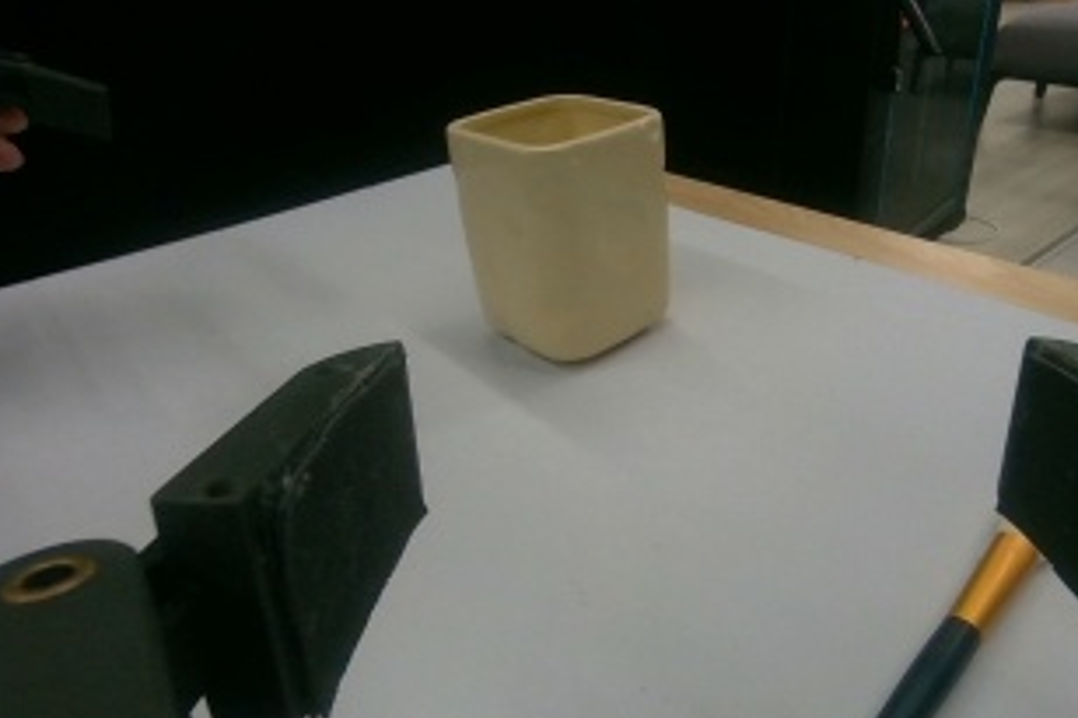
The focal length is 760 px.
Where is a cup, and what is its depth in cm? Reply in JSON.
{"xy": [558, 155], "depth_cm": 32.1}
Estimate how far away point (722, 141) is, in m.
1.395
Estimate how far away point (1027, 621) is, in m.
0.237
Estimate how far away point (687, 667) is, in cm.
23.1
